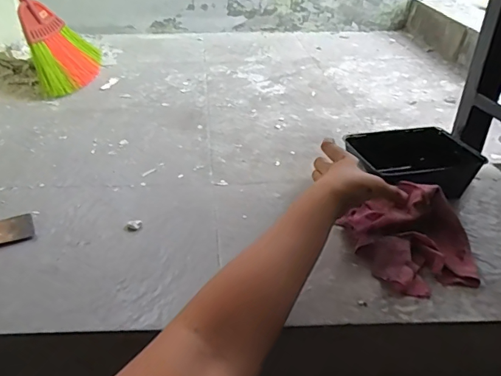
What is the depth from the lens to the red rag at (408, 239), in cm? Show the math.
Edges: (402, 181), (461, 286)
True size across the line of sight ≈ 14.2 cm
Apparent size = √((461 − 402)² + (286 − 181)²) = 120 px
Focal length ≈ 440 px
Distance from the camera = focal length × true size / apparent size = 440 × 14.2 / 120 = 52.1 cm
